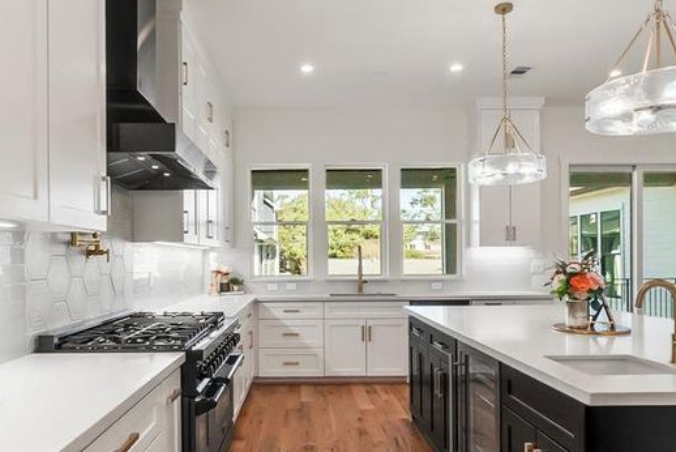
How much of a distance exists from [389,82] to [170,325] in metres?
3.41

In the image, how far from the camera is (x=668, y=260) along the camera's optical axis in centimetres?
594

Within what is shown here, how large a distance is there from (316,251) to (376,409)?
2.08 m

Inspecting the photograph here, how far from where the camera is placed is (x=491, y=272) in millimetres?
5875

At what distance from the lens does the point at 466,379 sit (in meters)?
2.58

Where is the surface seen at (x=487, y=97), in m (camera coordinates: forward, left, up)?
(5.61, -1.58, 1.35)

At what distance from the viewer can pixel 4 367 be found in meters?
1.75

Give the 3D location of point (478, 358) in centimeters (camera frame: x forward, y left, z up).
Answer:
(241, -66, -63)

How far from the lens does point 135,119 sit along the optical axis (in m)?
2.61

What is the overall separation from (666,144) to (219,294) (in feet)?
17.2

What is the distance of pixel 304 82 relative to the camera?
16.5ft

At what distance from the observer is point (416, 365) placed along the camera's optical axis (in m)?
3.70

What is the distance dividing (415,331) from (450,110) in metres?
3.14

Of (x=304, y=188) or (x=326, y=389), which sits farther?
(x=304, y=188)

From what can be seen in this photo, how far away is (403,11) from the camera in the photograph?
364cm

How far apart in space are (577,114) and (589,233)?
135 centimetres

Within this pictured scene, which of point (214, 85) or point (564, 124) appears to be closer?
point (214, 85)

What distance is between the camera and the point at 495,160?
11.8 ft

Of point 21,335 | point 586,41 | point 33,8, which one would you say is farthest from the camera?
point 586,41

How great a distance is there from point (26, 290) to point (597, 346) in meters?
2.39

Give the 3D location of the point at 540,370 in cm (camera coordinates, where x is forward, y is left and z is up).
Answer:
(174, -69, -50)

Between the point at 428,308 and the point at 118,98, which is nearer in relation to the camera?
the point at 118,98

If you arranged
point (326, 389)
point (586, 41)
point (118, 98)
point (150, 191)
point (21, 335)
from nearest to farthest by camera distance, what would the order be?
point (21, 335) → point (118, 98) → point (150, 191) → point (586, 41) → point (326, 389)
